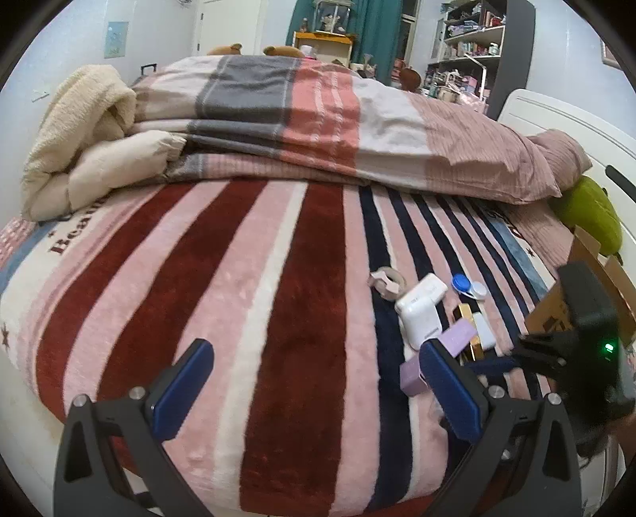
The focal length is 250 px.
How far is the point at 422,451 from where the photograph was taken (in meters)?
0.152

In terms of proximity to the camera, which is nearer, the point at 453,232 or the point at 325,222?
the point at 325,222

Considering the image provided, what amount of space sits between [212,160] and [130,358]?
0.384 meters

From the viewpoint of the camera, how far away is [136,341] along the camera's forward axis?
0.590 feet

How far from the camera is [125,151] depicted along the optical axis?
0.305 metres

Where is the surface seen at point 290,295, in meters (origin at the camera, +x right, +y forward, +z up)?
(-0.029, 0.257, -0.028)

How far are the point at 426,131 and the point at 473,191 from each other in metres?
0.184

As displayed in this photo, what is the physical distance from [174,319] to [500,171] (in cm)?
70.6

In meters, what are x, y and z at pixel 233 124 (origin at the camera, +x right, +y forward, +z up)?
(-0.167, 0.401, 0.285)

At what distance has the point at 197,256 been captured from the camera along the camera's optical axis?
0.274 meters

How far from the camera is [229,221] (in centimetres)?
33.4

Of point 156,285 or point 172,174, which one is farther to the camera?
point 172,174

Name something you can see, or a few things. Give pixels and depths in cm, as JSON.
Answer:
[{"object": "big striped blanket", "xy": [278, 278], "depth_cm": 27.1}]

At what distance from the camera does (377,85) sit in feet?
1.685

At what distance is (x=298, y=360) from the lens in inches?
8.02

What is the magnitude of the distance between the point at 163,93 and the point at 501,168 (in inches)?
31.95

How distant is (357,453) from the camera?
0.491ft

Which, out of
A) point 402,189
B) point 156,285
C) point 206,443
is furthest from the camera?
point 402,189
